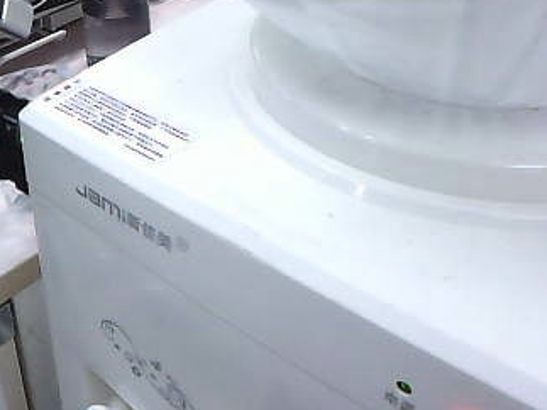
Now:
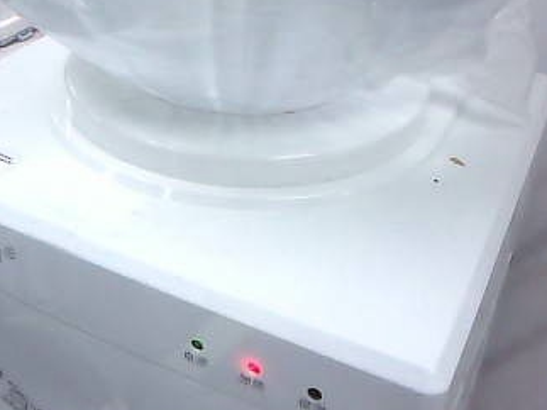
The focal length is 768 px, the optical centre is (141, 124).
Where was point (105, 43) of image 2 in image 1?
[318, 14]
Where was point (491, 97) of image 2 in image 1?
out of view
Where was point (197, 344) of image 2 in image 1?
[403, 387]
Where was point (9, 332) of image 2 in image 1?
[173, 327]
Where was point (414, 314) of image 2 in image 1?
out of view
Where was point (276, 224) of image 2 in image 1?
[513, 249]
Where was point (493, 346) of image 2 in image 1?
out of view
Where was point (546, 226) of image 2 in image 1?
out of view
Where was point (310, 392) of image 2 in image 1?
out of view
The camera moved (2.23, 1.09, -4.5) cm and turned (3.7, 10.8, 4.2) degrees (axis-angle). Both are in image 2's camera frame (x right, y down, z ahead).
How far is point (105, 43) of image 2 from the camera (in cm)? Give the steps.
Match in image 1: (318, 14)
Lens distortion: small
With the camera's turn undone = (318, 14) rotated by (-3.7, -10.8, -4.2) degrees = (163, 59)
Disparity in x = 163 − 105 = 58 px
Pixels from centre = 163 − 141 = 22 px
Depth = (focal length × move right − pixels from centre × move ahead) ÷ disparity = (768 × 2.23 − 22 × (-4.5)) ÷ 58 = (1712.64 − (-99)) ÷ 58 = 1811.64 ÷ 58 = 31.2 cm
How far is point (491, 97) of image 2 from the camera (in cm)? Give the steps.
Match in image 1: out of view, so can't triangulate
Depth ≈ 40.5 cm
